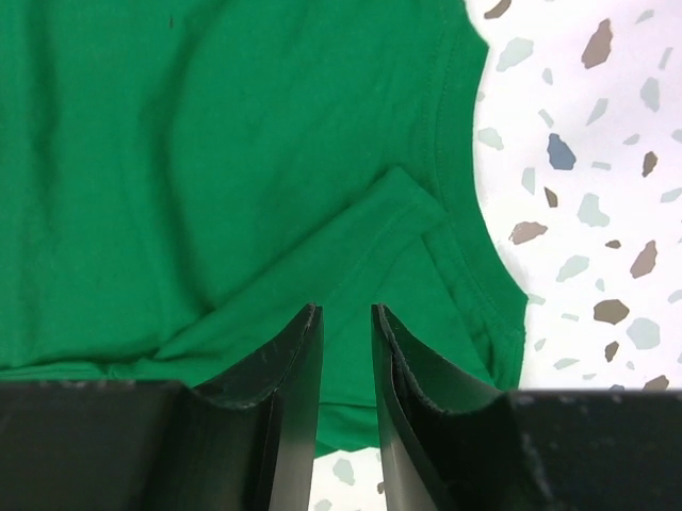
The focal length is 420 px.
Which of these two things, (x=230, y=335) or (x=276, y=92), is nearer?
(x=276, y=92)

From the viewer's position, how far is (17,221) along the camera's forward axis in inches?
8.59

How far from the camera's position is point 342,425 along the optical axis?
0.840ft

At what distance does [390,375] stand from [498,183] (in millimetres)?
161

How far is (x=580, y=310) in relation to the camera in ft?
0.798

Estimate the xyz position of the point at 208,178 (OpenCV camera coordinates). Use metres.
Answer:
(-0.073, -0.043, 0.215)

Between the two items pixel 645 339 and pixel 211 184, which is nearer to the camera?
pixel 211 184

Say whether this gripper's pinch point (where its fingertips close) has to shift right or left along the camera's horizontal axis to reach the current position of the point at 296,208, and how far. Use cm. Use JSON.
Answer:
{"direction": "left", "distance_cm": 2.6}

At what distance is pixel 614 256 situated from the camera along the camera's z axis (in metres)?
0.235

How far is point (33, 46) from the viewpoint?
0.644 ft

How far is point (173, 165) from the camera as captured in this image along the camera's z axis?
212mm

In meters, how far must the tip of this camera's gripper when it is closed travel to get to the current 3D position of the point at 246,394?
0.081

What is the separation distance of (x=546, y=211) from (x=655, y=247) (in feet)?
0.227

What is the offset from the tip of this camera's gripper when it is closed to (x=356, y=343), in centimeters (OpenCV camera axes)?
(0.5, 2.9, 9.4)

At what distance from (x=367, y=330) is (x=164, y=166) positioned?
0.139m

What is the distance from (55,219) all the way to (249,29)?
14.1 cm

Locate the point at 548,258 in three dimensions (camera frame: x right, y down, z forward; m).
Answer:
(0.111, -0.002, 0.234)

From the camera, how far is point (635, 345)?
0.250 m

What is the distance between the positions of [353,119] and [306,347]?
142 mm

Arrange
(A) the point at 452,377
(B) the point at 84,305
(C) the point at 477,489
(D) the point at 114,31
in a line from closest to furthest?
(C) the point at 477,489 < (A) the point at 452,377 < (D) the point at 114,31 < (B) the point at 84,305

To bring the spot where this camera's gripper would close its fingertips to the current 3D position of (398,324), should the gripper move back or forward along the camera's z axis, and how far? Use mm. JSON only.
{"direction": "back", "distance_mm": 30}

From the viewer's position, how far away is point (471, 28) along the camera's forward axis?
7.85 inches

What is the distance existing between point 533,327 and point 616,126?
11.7cm

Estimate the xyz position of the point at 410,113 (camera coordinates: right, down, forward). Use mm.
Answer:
(31, -75, 210)

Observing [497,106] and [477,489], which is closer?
[477,489]

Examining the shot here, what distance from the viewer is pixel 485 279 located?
235 millimetres

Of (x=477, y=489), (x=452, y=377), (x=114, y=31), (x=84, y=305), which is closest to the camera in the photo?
(x=477, y=489)
